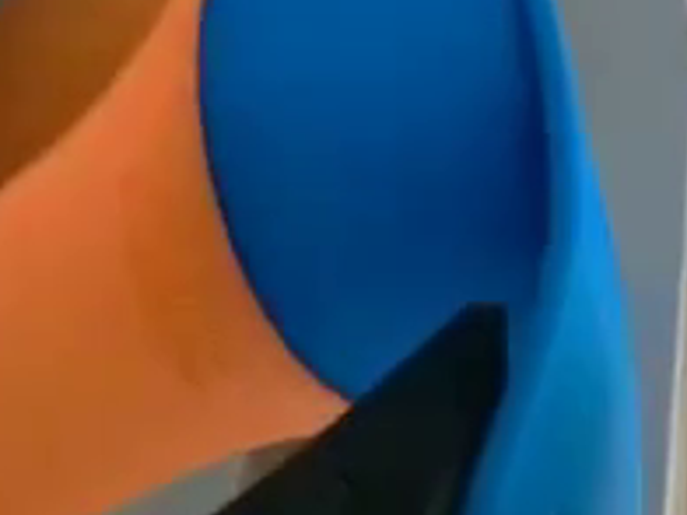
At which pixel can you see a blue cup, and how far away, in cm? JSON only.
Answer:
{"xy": [387, 117], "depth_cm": 11.9}

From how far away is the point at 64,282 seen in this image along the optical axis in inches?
4.59

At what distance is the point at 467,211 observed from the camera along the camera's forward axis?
0.12 meters

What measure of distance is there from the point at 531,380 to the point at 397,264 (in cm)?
4.0

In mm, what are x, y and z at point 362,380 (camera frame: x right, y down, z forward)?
(3, 14, 136)

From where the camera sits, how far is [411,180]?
0.12m

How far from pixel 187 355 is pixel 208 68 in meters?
0.03

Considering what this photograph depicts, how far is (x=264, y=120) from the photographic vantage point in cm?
12.6

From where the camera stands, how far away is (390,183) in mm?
120

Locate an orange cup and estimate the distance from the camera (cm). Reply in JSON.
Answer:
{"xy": [89, 289], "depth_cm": 11.8}

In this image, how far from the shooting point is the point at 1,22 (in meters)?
0.17

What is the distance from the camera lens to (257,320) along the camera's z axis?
13.3 cm

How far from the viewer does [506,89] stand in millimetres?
113

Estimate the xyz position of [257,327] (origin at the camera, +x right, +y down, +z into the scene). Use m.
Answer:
(-0.009, 0.008, 0.134)
